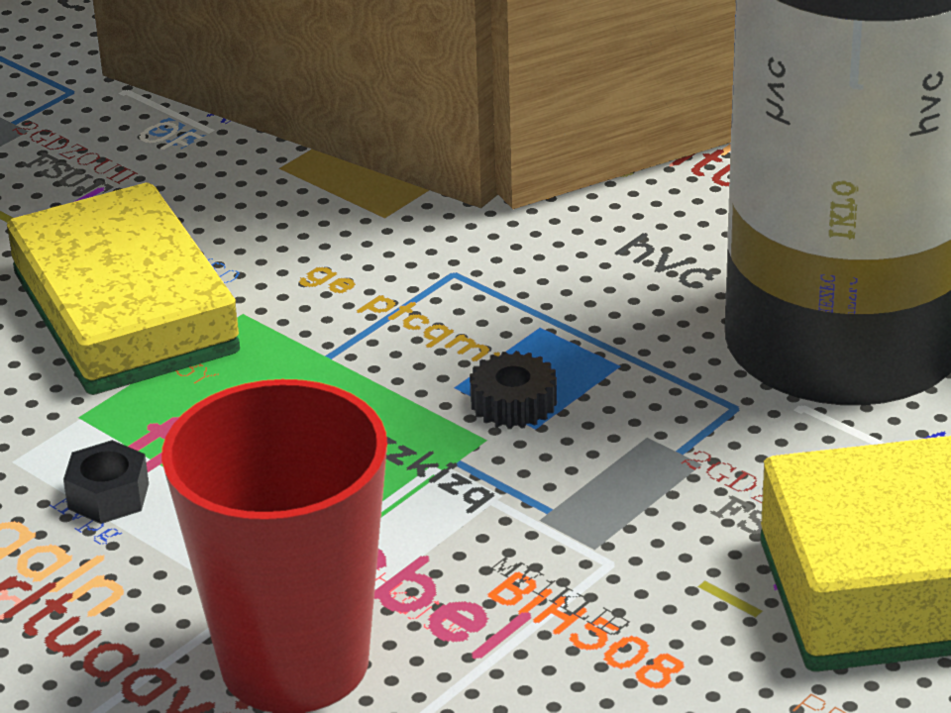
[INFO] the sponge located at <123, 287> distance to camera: 95.1cm.
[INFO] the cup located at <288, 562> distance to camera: 75.8cm.
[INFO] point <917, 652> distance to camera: 81.3cm.
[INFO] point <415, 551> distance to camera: 86.5cm.
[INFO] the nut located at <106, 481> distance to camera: 87.8cm.
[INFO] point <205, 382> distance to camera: 94.5cm.
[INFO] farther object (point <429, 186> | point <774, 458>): Point <429, 186>.
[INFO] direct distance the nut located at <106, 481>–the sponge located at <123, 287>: 10.0cm.
